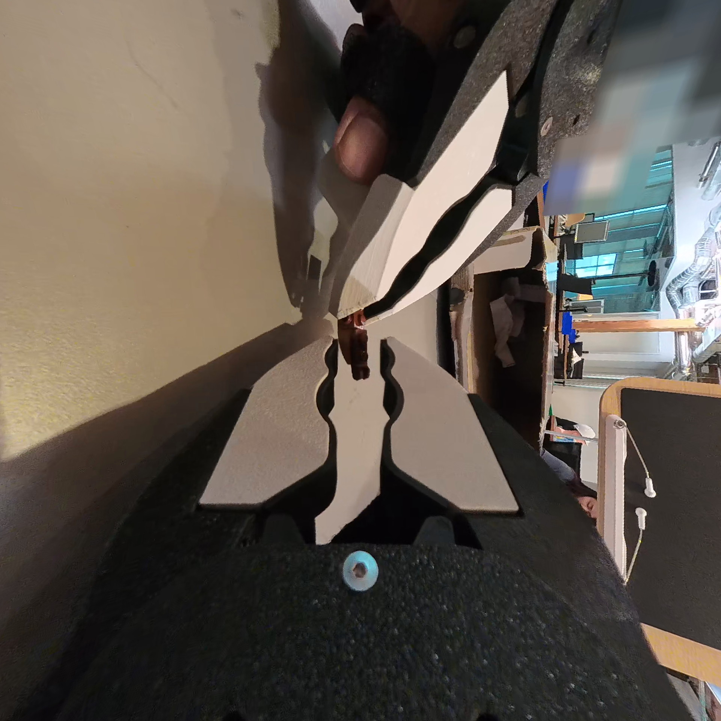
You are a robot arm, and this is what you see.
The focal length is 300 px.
### From the point at (30,714), how far is the black board at (671,507), in centimetres? Round it.
57 cm

### Tell me how much more distant the strip at (355,353) is than the point at (480,663). Report lengths in centimetres. Round it.
9 cm

### Judging from the image, how far is the strip at (355,353) from the point at (344,169), in centimetres? Round it.
7 cm

### What's the distance from my viewpoint to the point at (455,238), in centimetres? Round it.
13 cm

### Is the cardboard box at (507,331) set back farther from the camera than the point at (30,714)?
yes

